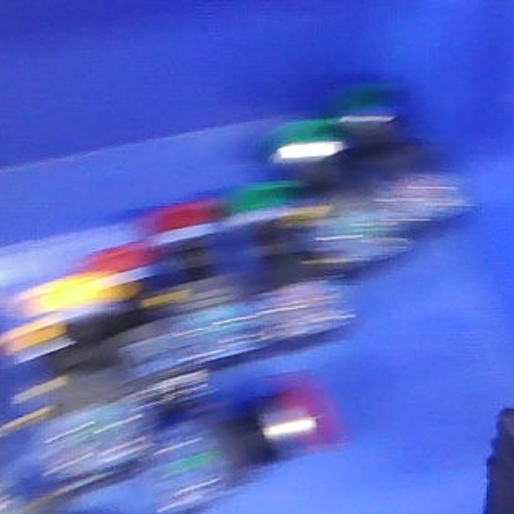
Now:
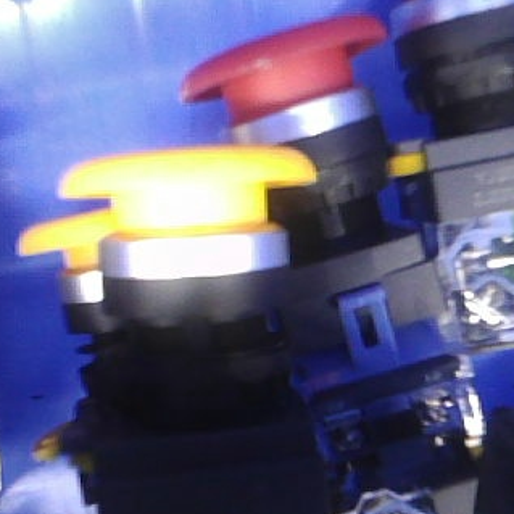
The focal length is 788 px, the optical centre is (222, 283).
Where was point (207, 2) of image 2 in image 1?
[87, 246]
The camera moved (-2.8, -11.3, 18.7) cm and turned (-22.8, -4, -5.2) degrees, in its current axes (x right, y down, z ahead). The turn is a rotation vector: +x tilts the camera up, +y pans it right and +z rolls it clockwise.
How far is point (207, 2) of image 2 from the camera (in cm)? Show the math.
Match in image 1: (87, 246)
Lens distortion: small
Corrected for the turn = (87, 246) rotated by (22.8, 4, 5.2) degrees = (152, -102)
Shift in y = -102 - 2 = -104 px
Pixels from centre = -102 - 283 = -385 px
Depth = (focal length · move down - pixels from centre · move ahead) / shift = (788 · (-11.3) - (-385) · 18.7) / (-104) = (-8904.4 - (-7199.5)) / (-104) = -1704.9 / (-104) = 16.4 cm
